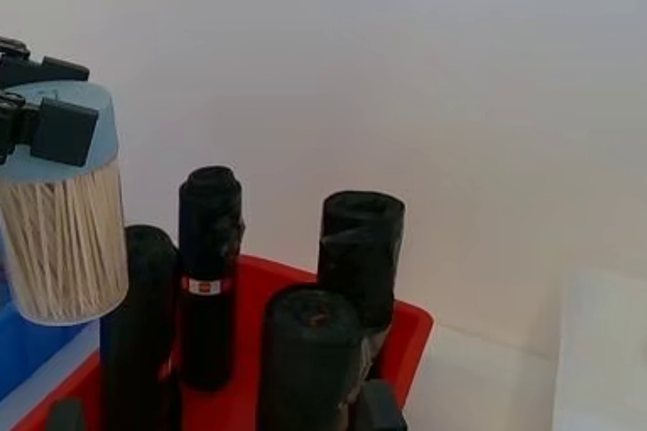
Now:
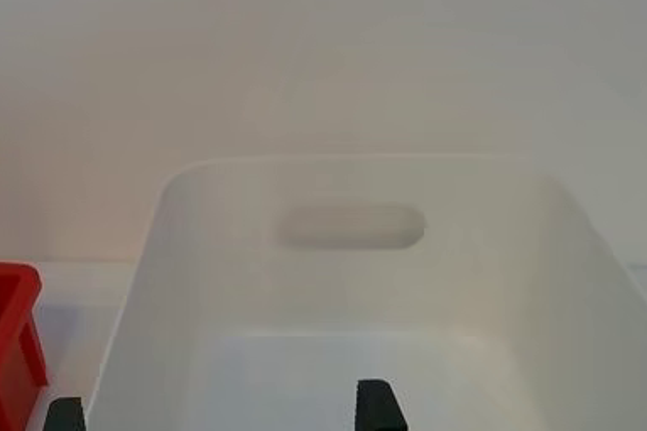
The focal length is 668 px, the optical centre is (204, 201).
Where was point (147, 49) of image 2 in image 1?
[561, 170]
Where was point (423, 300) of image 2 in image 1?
out of view
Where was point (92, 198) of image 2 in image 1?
[452, 272]
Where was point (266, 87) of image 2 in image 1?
out of view
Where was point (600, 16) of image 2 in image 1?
out of view
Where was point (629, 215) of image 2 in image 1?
out of view
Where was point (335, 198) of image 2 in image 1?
out of view
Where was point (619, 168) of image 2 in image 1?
out of view
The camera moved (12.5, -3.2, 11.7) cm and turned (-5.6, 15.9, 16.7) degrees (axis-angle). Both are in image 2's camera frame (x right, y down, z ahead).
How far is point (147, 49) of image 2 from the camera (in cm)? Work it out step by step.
Same point in image 1: (561, 170)
Lens distortion: small
With the camera's turn undone = (561, 170) rotated by (5.6, -15.9, -16.7) degrees = (324, 43)
Disparity in x = 324 - 147 = 177 px
Pixels from centre = 324 - 204 = 120 px
Depth = (focal length * move right - pixels from centre * move ahead) / disparity = (668 * 12.5 - 120 * 11.7) / 177 = (8350 - 1404) / 177 = 6946 / 177 = 39.2 cm
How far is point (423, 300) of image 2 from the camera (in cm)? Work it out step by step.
Same point in image 1: out of view, so can't triangulate
Depth: about 37.8 cm
